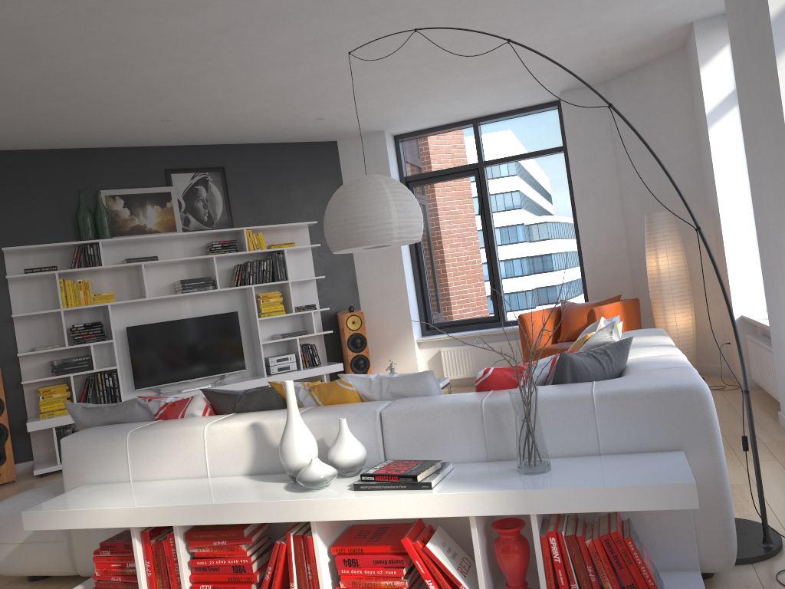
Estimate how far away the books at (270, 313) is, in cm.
725.4
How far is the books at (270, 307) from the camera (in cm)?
726.9
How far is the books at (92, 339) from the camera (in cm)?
642.0
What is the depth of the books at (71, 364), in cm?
636.5
